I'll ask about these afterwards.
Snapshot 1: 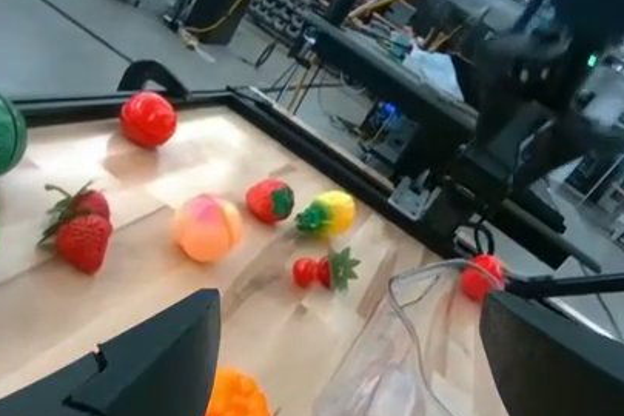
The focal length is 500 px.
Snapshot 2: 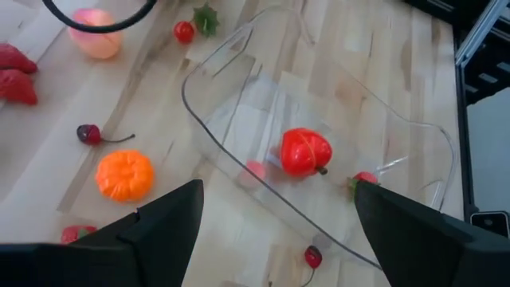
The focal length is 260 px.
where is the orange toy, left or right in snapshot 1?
Left
